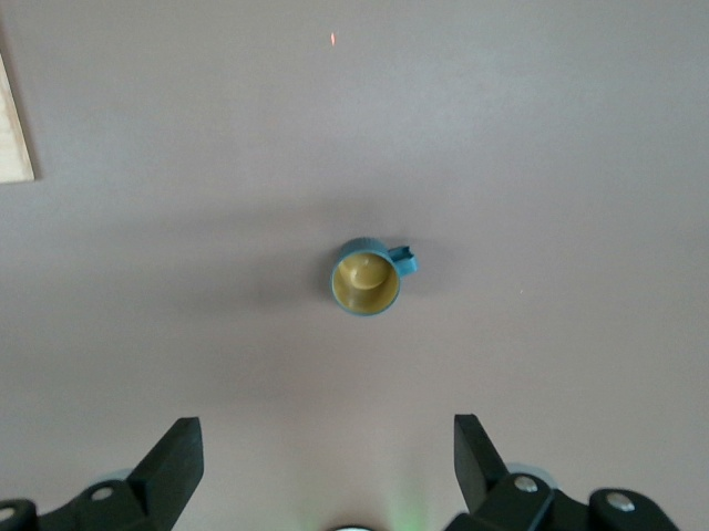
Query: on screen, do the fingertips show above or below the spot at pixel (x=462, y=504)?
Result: above
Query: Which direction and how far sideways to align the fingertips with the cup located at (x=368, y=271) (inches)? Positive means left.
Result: -1.2
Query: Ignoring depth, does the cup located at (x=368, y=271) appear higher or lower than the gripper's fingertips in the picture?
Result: higher
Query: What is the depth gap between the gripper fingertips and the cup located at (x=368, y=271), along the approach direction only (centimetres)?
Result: 43.2
